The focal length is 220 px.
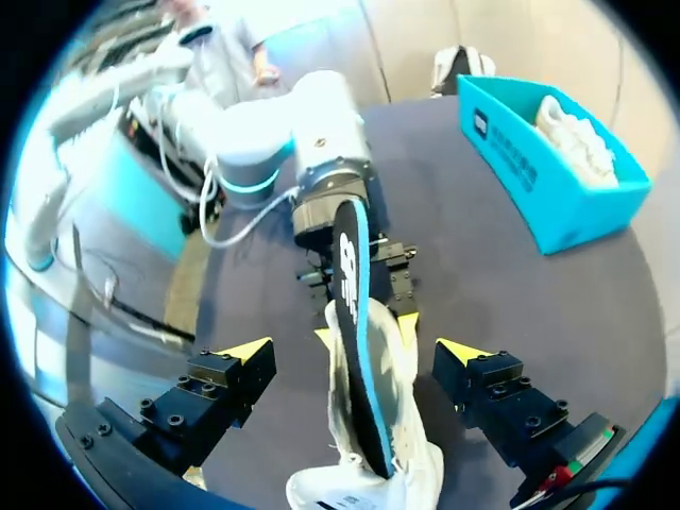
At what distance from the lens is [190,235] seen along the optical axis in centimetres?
202.8

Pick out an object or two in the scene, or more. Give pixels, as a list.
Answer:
- insole [356, 319]

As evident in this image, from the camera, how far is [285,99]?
23.9 cm

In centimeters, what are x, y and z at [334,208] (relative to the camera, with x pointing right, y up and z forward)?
(-1.6, 4.1, 16.9)

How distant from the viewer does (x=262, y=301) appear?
13.74 inches

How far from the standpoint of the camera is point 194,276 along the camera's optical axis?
164.6cm

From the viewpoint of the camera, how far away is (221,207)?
1.86 meters

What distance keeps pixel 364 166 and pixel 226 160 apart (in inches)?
7.06

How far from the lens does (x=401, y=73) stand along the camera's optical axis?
122.8 cm

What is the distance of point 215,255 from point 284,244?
0.678 feet

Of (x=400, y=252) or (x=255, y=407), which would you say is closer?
(x=400, y=252)

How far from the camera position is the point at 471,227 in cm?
30.4

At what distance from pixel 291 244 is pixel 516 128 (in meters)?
0.42

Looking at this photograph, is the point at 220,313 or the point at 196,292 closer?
the point at 220,313

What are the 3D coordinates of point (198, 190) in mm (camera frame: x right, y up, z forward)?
(-1770, 798, 1981)

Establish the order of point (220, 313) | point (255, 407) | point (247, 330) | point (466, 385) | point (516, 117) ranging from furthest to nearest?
point (220, 313), point (247, 330), point (255, 407), point (516, 117), point (466, 385)

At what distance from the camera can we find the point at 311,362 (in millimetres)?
278

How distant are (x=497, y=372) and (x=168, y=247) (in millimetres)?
2676
